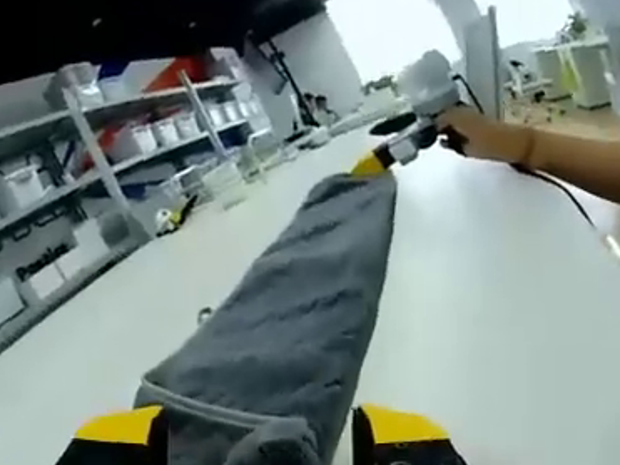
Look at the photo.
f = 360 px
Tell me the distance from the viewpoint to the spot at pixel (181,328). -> 37 cm.
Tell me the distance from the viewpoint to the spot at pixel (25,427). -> 26 cm.
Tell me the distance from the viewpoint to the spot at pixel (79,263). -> 205 cm.
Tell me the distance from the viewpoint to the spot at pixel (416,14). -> 493 cm.
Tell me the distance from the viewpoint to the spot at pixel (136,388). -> 27 cm.
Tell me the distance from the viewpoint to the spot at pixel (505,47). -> 462 cm.
